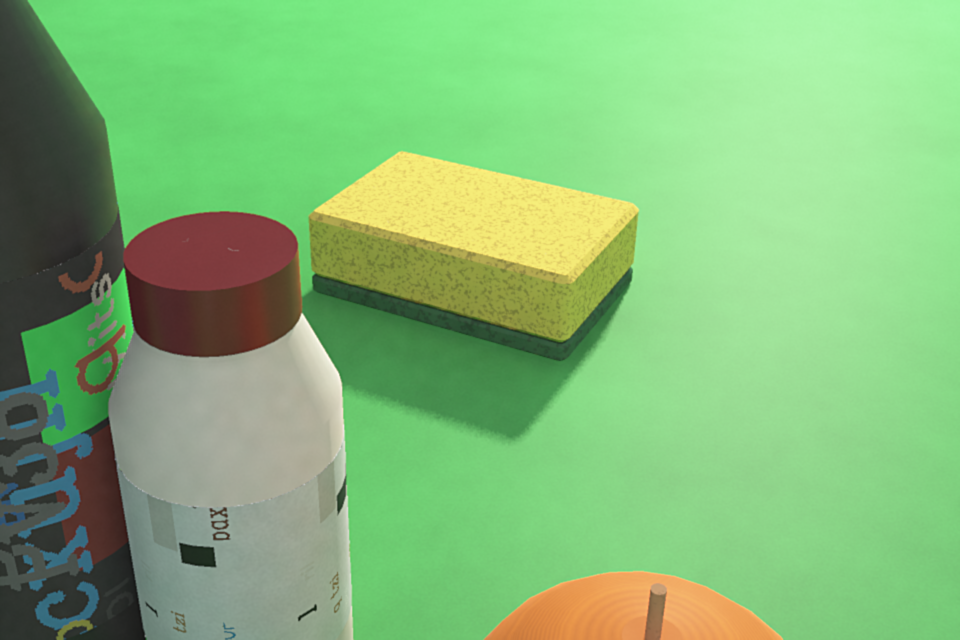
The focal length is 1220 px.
1. Tell me which of the sponge at (x=475, y=252) and the bottle at (x=230, y=438) is more distant from the lens.
The sponge.
2. Tell me which of point (x=14, y=413) and point (x=815, y=422) is more distant from the lens.
Point (x=815, y=422).
3. Tell me which of point (x=177, y=287) and point (x=823, y=428) is more distant from the lens.
Point (x=823, y=428).
4. Tell me which of point (x=564, y=45) and point (x=336, y=526) is more distant from the lens.
Point (x=564, y=45).
5. Find the real distance, not the image one, between the bottle at (x=230, y=438) and point (x=564, y=45).
0.454 m.
